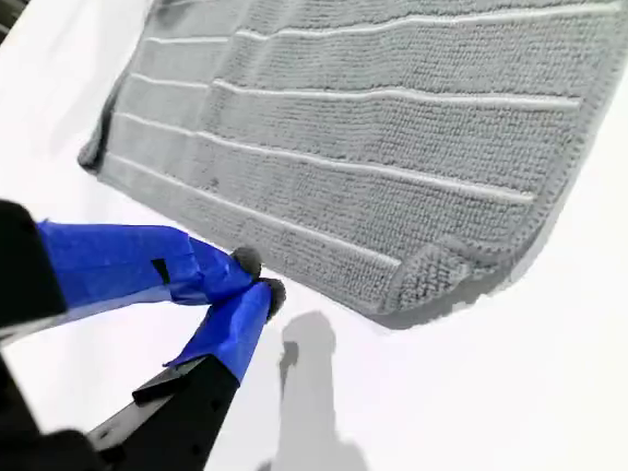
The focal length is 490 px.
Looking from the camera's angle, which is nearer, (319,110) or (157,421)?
(157,421)

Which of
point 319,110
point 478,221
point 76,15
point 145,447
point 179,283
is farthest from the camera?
point 76,15

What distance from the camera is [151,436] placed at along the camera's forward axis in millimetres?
78

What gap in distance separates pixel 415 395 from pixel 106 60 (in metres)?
0.327

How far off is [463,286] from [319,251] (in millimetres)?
48

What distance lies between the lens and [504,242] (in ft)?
0.369

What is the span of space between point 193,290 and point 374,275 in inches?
2.09

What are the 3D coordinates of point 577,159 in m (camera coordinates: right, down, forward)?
(0.059, -0.017, 0.112)

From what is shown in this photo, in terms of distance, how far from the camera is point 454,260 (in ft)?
0.374

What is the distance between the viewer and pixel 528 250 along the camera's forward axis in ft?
0.382

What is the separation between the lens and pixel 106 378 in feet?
0.715

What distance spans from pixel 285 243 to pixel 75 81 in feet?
0.994

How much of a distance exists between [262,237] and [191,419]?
9.5 centimetres

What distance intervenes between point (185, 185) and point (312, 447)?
0.429 feet

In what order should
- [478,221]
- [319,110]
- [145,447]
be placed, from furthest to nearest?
[319,110], [478,221], [145,447]

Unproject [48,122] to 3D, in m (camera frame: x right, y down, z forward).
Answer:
(-0.217, -0.092, 0.402)

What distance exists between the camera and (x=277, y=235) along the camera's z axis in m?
0.171

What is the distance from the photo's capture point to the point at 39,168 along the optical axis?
0.380 meters

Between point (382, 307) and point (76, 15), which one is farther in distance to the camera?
point (76, 15)

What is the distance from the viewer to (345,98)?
6.59 inches

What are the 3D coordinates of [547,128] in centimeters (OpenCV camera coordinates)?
(5.5, -2.5, 11.8)

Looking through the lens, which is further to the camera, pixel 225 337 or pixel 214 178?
pixel 214 178

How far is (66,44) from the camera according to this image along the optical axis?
0.435 metres
